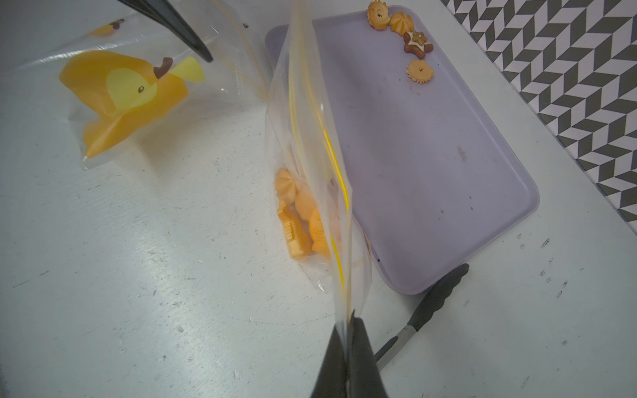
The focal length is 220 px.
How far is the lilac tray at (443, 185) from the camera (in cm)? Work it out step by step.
Physical span: about 41.9 cm
Opposite edges: (314, 22), (474, 252)
Span in pixels = sqrt((474 - 314)^2 + (252 - 22)^2) = 280 px
Depth = focal length * physical span / span in pixels = 220 * 41.9 / 280 = 32.9 cm
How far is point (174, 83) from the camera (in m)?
0.22
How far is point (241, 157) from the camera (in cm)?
27.3
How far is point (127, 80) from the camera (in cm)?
21.6
